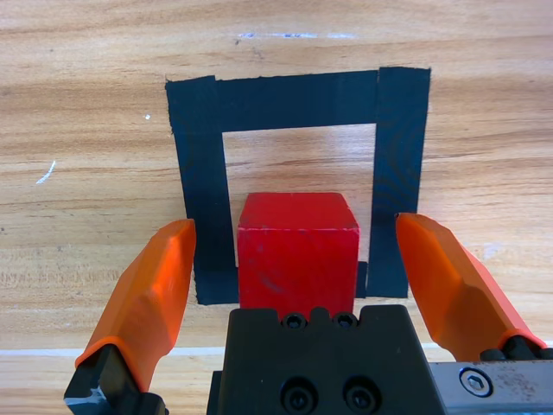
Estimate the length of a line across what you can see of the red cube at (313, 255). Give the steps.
True span ≈ 4.2 cm
Edges: (237, 254), (357, 256)
Span in pixels = √((357 - 237)² + (256 - 254)²) = 120 px
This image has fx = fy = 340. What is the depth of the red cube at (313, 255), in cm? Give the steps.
Depth = focal length × true span / span in pixels = 340 × 4.2 / 120 = 11.9 cm
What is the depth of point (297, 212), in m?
0.13
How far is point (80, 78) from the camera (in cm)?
13.3
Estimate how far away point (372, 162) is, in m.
0.14
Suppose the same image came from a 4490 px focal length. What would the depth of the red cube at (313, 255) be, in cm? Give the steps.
Depth = focal length × true span / span in pixels = 4490 × 4.2 / 120 = 157.2 cm
